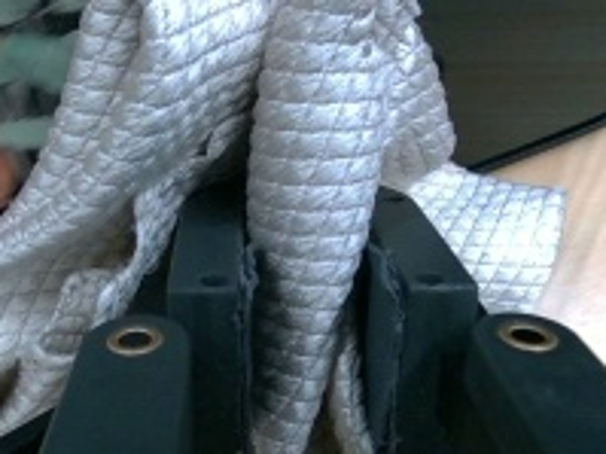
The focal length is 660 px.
[request] Seen from the camera, which is farther off, the spot at (150, 126) or the spot at (604, 230)?
[1] the spot at (604, 230)
[2] the spot at (150, 126)
[reply] [1] the spot at (604, 230)
[request] Tell me the distance from the viewpoint to the spot at (388, 379).
[1] 20 cm
[2] 8 cm
[3] 13 cm
[reply] [2] 8 cm
[request] I want to know how far the spot at (4, 409) is from the camera.
[1] 2 cm
[2] 10 cm
[3] 5 cm
[4] 21 cm
[reply] [2] 10 cm
[request] Say the depth of the grey cloth at (318, 196).
[1] 6 cm
[2] 9 cm
[reply] [2] 9 cm
[request] Along the viewing direction, how far away is the spot at (138, 205)?
[1] 9 cm
[2] 5 cm
[3] 2 cm
[4] 3 cm
[reply] [1] 9 cm
